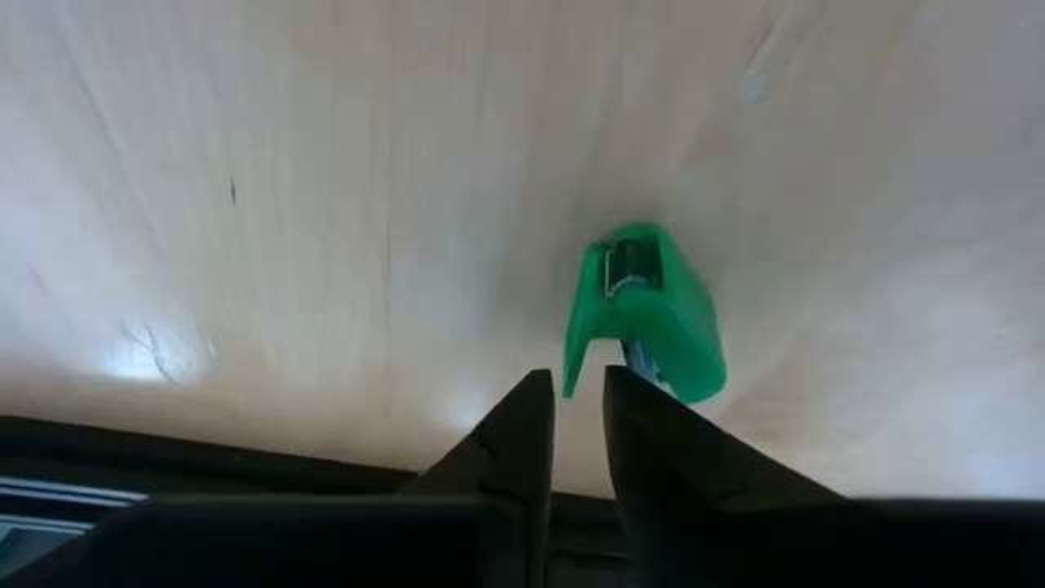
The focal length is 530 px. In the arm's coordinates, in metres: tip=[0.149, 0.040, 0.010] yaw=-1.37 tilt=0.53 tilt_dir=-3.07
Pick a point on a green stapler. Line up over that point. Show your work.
Green stapler: pixel (644, 311)
Spot straight below the gripper: (578, 317)
Offset right in the image ≈ 0.010 m
Offset up in the image ≈ 0.021 m
Image right, in the arm's axes = (cos(yaw), sin(yaw)) = (cos(-1.37), sin(-1.37)) = (0.199, -0.980)
Image up, in the arm's axes = (-sin(yaw), cos(yaw)) = (0.980, 0.199)
Move = offset right · image right + offset up · image up = 0.010 · (0.199, -0.980) + 0.021 · (0.980, 0.199) = (0.023, -0.006) m
New position = tip + move = (0.149, 0.040) + (0.023, -0.006) = (0.172, 0.034) m
Length of the move = √(0.023² + (-0.006)²) = 0.024 m
Lined up to begin with (within 0.02 m)? 0.024 ≥ 0.02, so no
